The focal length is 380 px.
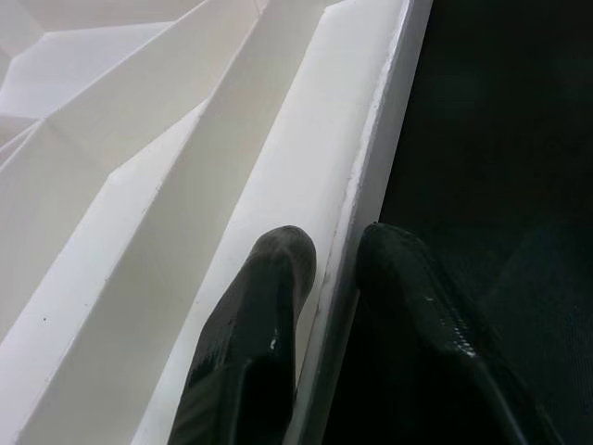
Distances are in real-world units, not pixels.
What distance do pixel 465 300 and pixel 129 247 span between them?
8.9 cm

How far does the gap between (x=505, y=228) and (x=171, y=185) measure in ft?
0.358

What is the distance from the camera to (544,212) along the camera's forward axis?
0.119 m

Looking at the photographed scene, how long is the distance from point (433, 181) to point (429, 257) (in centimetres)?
6.6

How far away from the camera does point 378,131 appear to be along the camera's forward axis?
0.116 meters

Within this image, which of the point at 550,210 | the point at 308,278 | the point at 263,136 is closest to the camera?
the point at 308,278

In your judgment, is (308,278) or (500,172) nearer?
(308,278)

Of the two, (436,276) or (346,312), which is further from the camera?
(346,312)

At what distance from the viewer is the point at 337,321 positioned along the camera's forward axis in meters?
0.088

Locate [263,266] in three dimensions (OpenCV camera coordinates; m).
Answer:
(-0.007, 0.009, 0.074)

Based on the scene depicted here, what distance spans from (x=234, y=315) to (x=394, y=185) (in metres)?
0.087

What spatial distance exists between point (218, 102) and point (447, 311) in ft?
0.387

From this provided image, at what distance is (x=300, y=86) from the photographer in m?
0.188

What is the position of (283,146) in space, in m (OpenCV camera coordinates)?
(-0.008, -0.035, 0.170)

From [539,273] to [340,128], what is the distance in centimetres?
9.6

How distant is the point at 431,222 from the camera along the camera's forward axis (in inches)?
4.93

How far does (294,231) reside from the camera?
98 mm

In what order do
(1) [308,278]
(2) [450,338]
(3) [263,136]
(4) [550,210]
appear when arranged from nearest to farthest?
1. (2) [450,338]
2. (1) [308,278]
3. (4) [550,210]
4. (3) [263,136]

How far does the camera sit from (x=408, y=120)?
14.6cm

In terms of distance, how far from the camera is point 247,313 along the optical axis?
0.208 feet

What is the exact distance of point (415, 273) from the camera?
70 mm

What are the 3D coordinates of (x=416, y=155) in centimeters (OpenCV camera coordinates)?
(4.3, -2.5, 13.9)

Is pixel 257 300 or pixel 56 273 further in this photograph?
pixel 56 273
